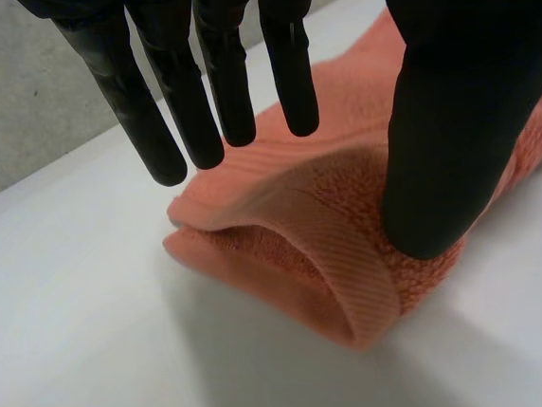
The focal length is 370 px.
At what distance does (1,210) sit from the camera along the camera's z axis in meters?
0.508

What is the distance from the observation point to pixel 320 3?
0.773 metres

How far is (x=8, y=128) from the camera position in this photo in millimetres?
589

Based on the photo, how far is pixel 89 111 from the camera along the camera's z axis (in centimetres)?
63.4

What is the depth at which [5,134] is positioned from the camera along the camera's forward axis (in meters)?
0.589

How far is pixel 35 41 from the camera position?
1.877ft

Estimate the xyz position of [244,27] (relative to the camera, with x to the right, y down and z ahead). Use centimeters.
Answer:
(-4.9, -33.7, 71.3)

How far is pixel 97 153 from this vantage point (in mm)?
547

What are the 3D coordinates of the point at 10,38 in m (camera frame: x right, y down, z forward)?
(-0.382, -0.243, 0.558)

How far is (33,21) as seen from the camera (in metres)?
0.563

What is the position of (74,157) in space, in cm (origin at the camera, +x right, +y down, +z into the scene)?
(-30.5, -7.1, 58.4)

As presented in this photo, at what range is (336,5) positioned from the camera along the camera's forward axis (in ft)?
2.400
